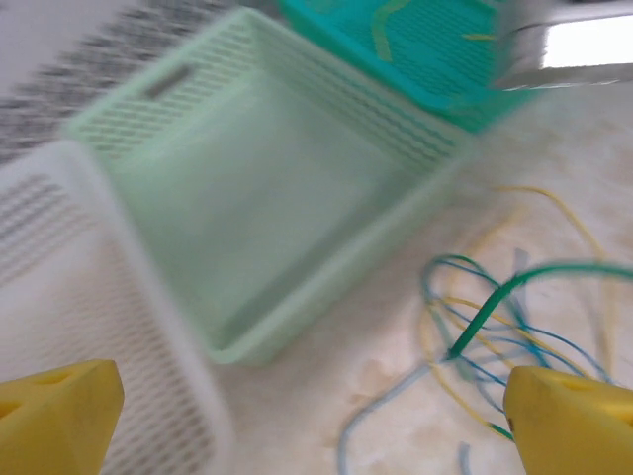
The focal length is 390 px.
The sideways correction needed to align the end effector with the white basket seen at (75,306) is 24 cm to the left.
Taken left-right from the claw, the pale green basket seen at (267,170) is located 5 cm to the left.
Depth-wise, along the approach, the pale green basket seen at (267,170) lies in front of the fingers by 35 cm.
